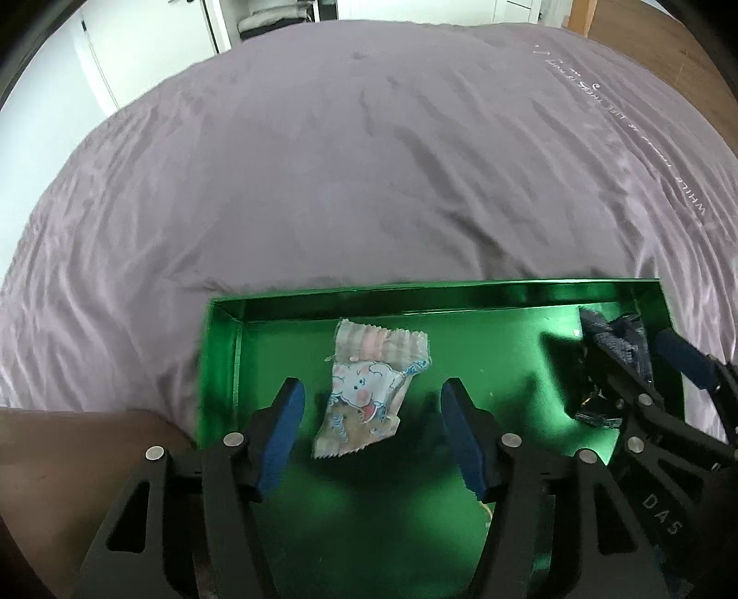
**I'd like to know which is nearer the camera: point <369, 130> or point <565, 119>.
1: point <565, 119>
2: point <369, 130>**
2

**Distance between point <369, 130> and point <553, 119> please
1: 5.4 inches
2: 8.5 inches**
2

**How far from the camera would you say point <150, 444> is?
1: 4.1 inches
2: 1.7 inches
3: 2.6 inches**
1

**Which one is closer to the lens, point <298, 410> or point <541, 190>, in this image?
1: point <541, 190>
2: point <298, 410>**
2

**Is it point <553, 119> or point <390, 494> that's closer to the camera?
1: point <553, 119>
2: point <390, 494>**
2

